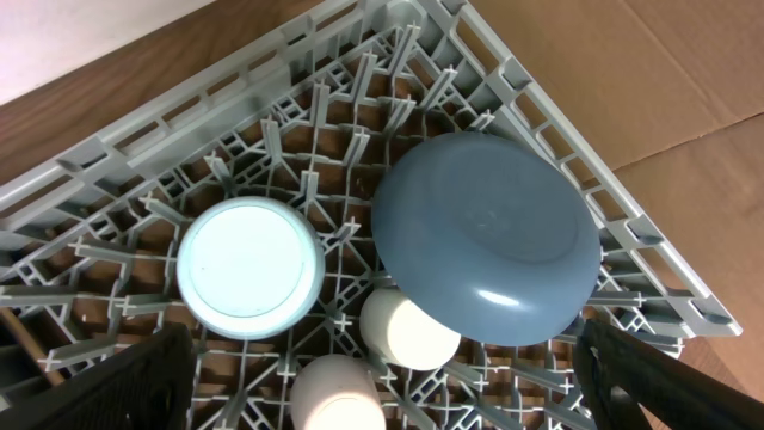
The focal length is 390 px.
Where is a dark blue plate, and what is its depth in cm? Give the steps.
Pixel: (485, 239)
Edges: (390, 169), (583, 306)
Size in the image = sqrt((583 - 390)^2 + (306 - 169)^2) = 237 px
Physical size ≈ 18.2 cm
Distance = focal length * physical size / size in the image = 390 * 18.2 / 237 = 29.9 cm
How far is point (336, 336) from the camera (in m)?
0.36
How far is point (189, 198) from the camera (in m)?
0.36
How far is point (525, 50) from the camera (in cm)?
38.5
